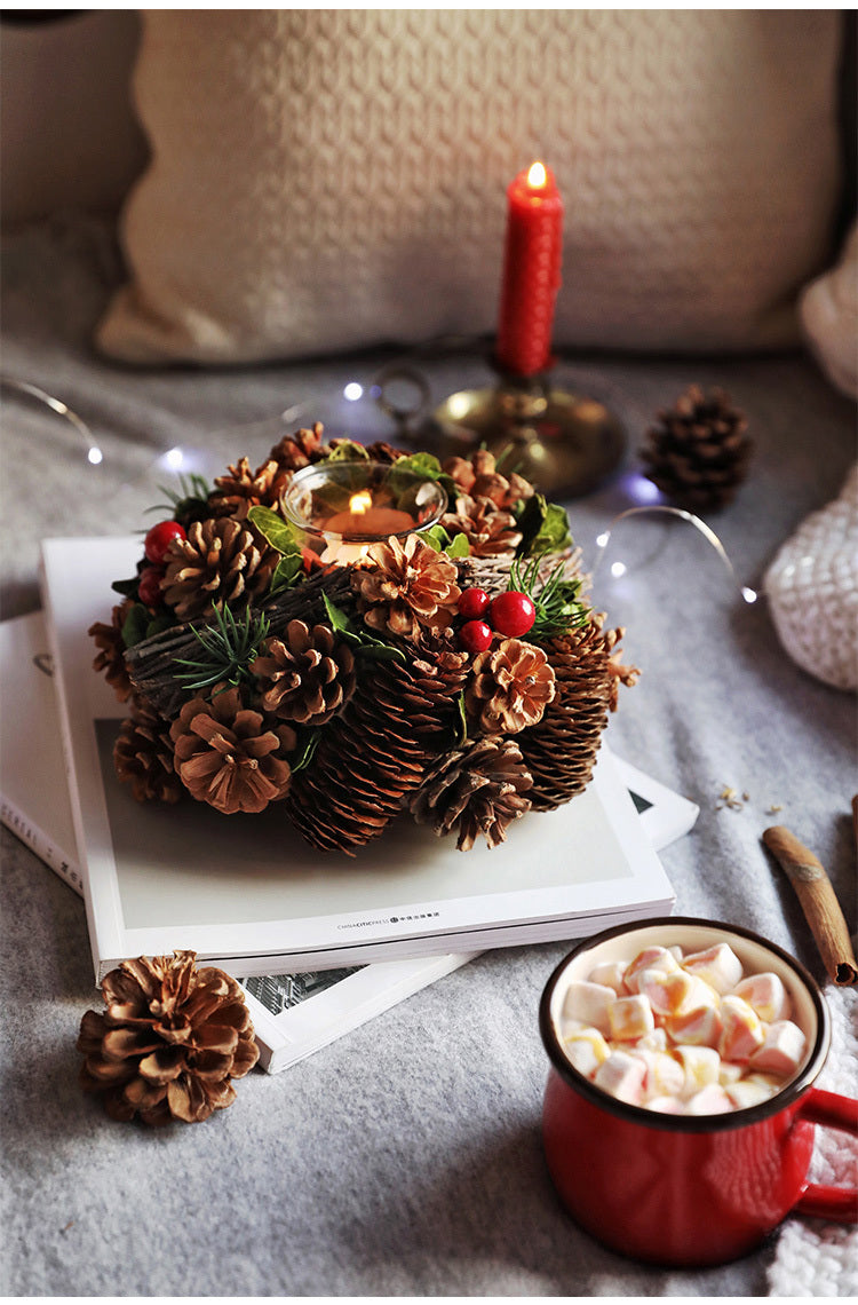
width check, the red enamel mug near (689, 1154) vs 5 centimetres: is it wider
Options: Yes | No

Yes

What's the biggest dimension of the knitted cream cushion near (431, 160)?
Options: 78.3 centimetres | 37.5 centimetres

37.5 centimetres

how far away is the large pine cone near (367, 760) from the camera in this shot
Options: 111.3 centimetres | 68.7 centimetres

68.7 centimetres

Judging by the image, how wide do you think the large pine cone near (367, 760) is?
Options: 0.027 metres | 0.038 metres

0.038 metres

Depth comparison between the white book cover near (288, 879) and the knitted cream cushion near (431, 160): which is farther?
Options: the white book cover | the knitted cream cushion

the knitted cream cushion

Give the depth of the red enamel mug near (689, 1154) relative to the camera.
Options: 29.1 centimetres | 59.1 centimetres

59.1 centimetres

